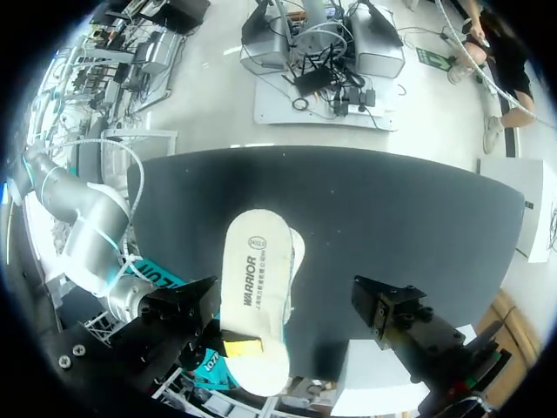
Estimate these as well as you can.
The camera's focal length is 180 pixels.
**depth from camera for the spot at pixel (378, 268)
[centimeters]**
29

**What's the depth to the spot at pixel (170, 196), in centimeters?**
39

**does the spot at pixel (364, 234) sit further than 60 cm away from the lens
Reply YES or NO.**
NO

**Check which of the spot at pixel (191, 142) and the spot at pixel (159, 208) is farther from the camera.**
spot at pixel (191, 142)

